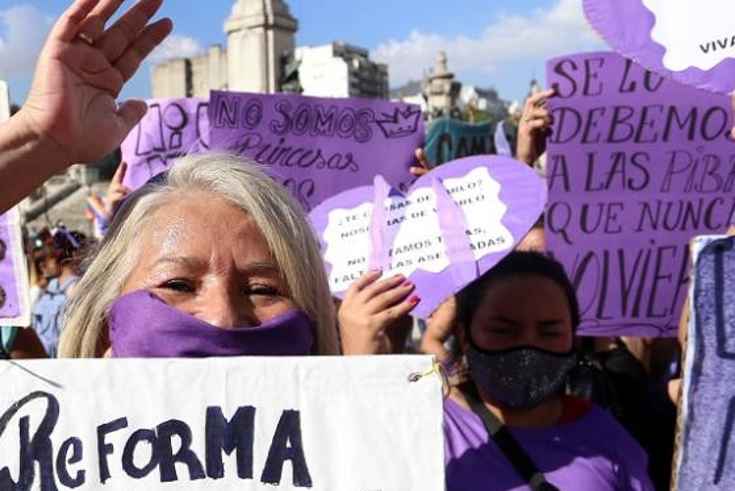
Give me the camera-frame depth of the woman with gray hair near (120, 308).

Estimated at 111.4 cm.

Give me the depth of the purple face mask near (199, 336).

Estimated at 107.2 cm.

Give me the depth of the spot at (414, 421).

Estimated at 97.3 cm.

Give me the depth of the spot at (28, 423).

Estimated at 98.4 cm.

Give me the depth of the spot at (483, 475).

Estimated at 137.0 cm.

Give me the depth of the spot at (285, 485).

Estimated at 97.6 cm.

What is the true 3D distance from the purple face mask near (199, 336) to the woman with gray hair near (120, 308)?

Looks like 8.0 cm.

